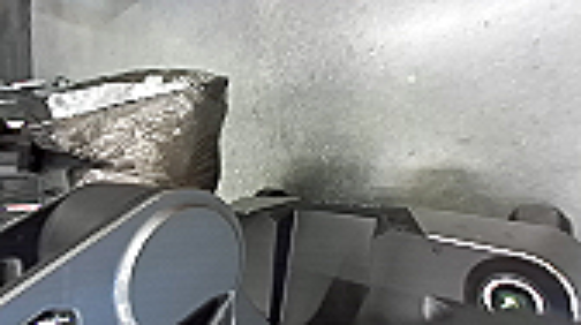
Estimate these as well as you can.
### How much more distant from the viewpoint is the bag at (140, 129) than the point at (458, 261)? A rough figure will do. Tell me briefly.
Roughly 7 centimetres.

### I want to know how far the point at (364, 50) is from the camera. A rough figure will do. Answer in a sentence.
It's about 74 centimetres away.

### How far from the camera would you say the point at (392, 129) is? A rough figure will do. Tell me briefly.
Close to 71 centimetres.

### Need depth of the point at (489, 178) from the camera. A rough figure will do. Tell me briefly.
Looks like 59 centimetres.

### How far is the point at (485, 171) from where the picture was taken? A rough figure will do. Answer in a sentence.
I'd say 60 centimetres.

### Depth to the point at (434, 292), please. A rough figure will do. Answer in a sentence.
Its depth is about 40 centimetres.

### In this picture, how far from the camera is the point at (357, 91)? A rough figure will do. Answer in a sentence.
I'd say 76 centimetres.

### Let me check the distance from the bag at (140, 129) to the point at (364, 50). A rough figure will do. Answer in a sentence.
That's roughly 54 centimetres.

